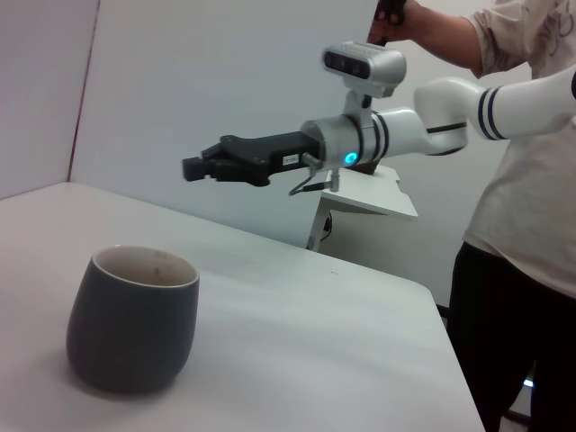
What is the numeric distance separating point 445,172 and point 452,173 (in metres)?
0.027

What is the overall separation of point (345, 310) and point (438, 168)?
1.936m

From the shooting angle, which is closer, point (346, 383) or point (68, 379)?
point (68, 379)

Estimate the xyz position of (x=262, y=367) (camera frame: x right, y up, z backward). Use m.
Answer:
(-0.017, -0.131, -0.480)

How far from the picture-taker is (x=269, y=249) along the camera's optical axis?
2.653 feet

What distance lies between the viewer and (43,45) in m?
0.706

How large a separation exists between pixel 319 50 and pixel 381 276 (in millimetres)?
343

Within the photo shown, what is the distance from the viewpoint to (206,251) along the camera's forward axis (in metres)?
0.730

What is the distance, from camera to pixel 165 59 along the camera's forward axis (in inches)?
32.19

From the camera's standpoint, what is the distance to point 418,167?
2468 millimetres

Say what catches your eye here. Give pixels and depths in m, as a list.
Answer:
- person (522, 226): 0.848 m
- cup (133, 319): 0.380 m

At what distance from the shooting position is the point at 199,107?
829mm

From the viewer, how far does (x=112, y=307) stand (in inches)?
14.86

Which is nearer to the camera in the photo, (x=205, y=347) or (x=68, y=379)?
(x=68, y=379)

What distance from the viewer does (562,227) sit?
79.8 cm

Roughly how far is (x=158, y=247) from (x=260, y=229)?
20.5 centimetres

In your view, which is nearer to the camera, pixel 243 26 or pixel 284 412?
pixel 284 412

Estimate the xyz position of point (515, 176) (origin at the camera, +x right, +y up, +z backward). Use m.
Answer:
(0.362, 0.064, -0.859)
